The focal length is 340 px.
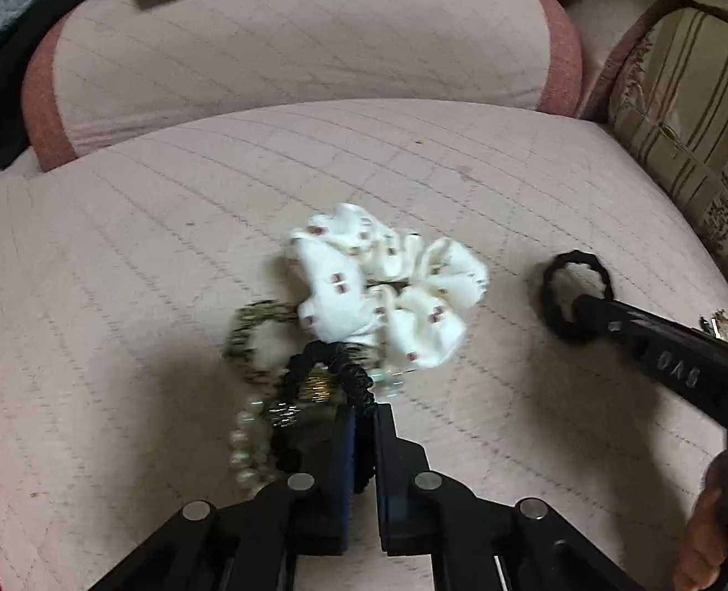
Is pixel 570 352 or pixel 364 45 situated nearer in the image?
pixel 570 352

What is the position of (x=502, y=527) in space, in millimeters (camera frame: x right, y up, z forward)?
(32, -53, 60)

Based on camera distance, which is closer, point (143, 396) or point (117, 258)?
point (143, 396)

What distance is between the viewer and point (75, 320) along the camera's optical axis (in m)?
0.153

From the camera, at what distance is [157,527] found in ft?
0.339

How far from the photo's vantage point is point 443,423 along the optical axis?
0.144 m

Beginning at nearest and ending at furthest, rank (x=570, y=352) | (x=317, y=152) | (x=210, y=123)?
(x=570, y=352) < (x=317, y=152) < (x=210, y=123)

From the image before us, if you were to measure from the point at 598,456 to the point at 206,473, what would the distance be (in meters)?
0.196

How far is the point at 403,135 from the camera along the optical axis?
10.93 inches

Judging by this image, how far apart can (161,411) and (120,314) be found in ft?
0.221

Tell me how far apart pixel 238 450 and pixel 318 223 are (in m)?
0.104

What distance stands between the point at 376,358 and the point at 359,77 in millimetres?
337

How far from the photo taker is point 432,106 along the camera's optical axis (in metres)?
0.331

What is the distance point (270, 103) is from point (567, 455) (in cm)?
41.3

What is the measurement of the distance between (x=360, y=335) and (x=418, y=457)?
5.5 centimetres

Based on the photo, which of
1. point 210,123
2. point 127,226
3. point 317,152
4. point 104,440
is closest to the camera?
point 104,440

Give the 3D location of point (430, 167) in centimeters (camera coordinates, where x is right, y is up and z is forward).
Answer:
(5.1, 10.1, 24.9)

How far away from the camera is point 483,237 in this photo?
0.210 meters

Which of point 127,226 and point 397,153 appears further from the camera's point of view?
point 397,153

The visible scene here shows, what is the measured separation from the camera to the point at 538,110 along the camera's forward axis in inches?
15.42

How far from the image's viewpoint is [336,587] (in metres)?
0.099

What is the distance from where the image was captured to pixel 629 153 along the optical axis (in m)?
0.368

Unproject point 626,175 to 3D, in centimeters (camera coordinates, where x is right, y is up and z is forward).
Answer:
(32.9, 16.2, 31.4)
